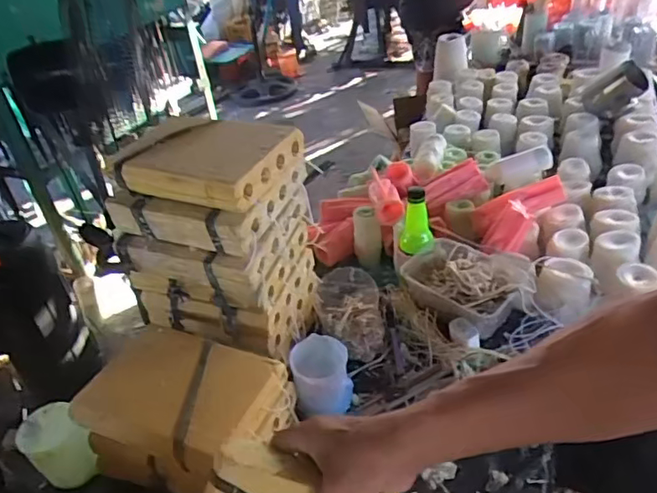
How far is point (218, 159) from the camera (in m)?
0.706
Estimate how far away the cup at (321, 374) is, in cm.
76.3
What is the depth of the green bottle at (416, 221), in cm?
92.2
